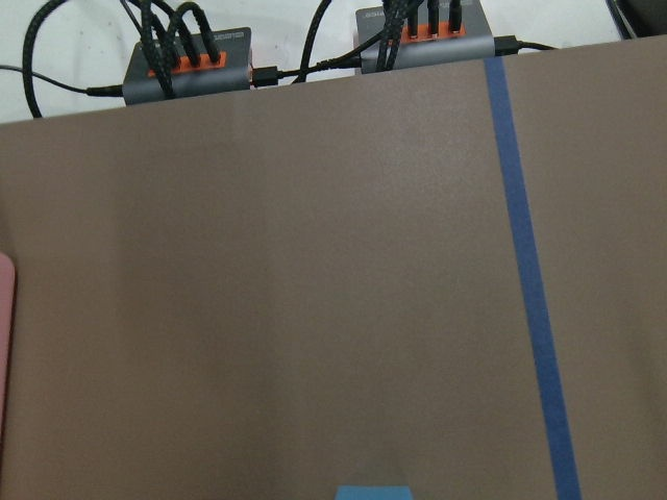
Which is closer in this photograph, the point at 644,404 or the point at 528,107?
the point at 644,404

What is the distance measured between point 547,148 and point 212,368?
196mm

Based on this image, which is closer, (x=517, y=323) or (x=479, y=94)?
(x=517, y=323)

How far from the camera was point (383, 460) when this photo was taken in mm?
213

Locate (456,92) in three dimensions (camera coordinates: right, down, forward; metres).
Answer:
(0.063, -0.081, 0.251)

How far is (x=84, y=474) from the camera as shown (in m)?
0.22

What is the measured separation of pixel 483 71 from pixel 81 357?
0.25m

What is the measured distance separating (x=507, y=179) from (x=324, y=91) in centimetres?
10.5

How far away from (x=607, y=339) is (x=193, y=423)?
0.632 feet

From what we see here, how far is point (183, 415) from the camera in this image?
22.4 centimetres

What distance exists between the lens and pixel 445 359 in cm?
22.1

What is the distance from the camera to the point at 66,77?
39.9 centimetres

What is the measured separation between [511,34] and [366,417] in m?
0.31

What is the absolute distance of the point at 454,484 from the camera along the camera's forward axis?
0.21 meters

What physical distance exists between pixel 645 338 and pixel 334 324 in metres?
0.14

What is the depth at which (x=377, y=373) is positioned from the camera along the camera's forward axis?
0.727 ft

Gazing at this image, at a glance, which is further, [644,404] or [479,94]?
[479,94]

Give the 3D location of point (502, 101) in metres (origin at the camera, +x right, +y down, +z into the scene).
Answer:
(0.086, -0.076, 0.247)

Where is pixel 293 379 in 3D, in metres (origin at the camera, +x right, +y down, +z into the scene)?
(-0.019, 0.061, 0.224)

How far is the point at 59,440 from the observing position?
225 millimetres

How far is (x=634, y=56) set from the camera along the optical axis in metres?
0.25
